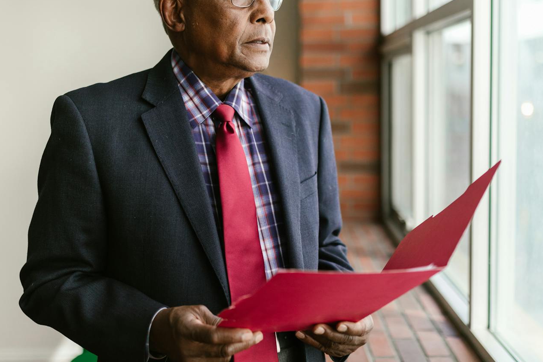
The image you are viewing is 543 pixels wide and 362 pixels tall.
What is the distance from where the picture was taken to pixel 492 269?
232cm

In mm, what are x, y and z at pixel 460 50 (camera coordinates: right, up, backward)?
(839, 580, -2911)

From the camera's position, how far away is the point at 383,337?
8.61 feet

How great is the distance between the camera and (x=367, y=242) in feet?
13.2

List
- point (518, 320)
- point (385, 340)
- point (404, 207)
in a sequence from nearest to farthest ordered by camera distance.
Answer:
point (518, 320) < point (385, 340) < point (404, 207)

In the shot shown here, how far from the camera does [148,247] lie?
1.20 meters

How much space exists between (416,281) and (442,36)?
2.64 meters

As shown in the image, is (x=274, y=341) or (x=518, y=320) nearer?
(x=274, y=341)

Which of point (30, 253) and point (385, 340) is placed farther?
point (385, 340)

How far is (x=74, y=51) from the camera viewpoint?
463 centimetres

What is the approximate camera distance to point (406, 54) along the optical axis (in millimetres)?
4040

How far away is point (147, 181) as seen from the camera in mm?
1199

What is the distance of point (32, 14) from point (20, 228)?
146 cm

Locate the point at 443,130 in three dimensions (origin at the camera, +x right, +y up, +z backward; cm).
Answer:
(88, 26, -337)

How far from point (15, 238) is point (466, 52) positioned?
3288 mm

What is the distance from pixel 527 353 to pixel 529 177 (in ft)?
1.83

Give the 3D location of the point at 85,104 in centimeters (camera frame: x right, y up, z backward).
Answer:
(-34, 14, -122)

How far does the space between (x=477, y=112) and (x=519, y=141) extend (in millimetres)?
214

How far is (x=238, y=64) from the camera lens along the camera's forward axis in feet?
4.13

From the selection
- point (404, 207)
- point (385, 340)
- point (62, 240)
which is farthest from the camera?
point (404, 207)

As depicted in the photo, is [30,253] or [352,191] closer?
[30,253]

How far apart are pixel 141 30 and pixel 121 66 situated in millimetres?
289

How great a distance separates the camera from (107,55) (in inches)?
183
